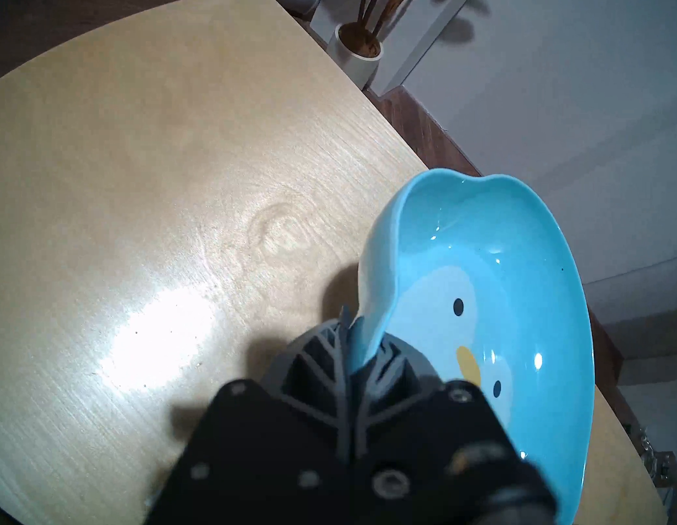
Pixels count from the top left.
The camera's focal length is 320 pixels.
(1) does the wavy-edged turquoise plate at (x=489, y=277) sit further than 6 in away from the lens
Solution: Yes
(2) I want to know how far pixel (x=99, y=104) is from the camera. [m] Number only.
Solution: 0.234
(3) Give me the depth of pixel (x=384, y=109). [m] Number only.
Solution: 1.430
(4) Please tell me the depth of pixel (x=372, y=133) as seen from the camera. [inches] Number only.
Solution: 13.1
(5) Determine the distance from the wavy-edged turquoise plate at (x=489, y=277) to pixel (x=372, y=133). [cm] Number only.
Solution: 20.4
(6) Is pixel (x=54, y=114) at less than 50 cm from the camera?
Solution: Yes
